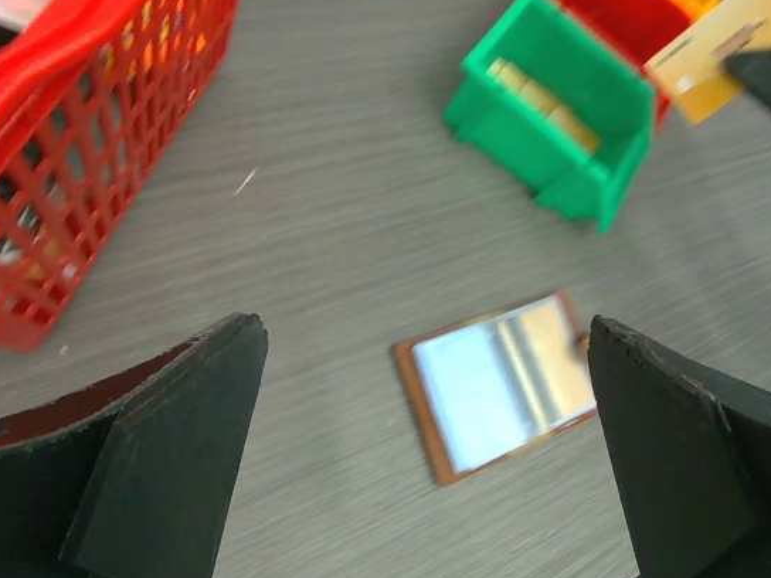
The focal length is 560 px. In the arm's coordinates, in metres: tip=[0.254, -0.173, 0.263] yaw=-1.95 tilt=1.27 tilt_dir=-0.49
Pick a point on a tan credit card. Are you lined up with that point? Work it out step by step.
Tan credit card: at (758, 17)
Where the gripper would land if lowered vertically: (303, 417)
Error right in the image ≈ 0.233 m
Error up in the image ≈ 0.224 m
Image right, in the arm's axes = (cos(yaw), sin(yaw)) = (cos(-1.95), sin(-1.95)) = (-0.370, -0.929)
Image up, in the arm's axes = (-sin(yaw), cos(yaw)) = (0.929, -0.370)
Move = error right * image right + error up * image up = 0.233 * (-0.370, -0.929) + 0.224 * (0.929, -0.370) = (0.122, -0.299) m
Target = tip + move = (0.254, -0.173) + (0.122, -0.299) = (0.376, -0.472) m
Length of the move = sqrt(0.122^2 + (-0.299)^2) = 0.323 m
Lined up (within 0.02 m)? 0.323 >= 0.02, so no
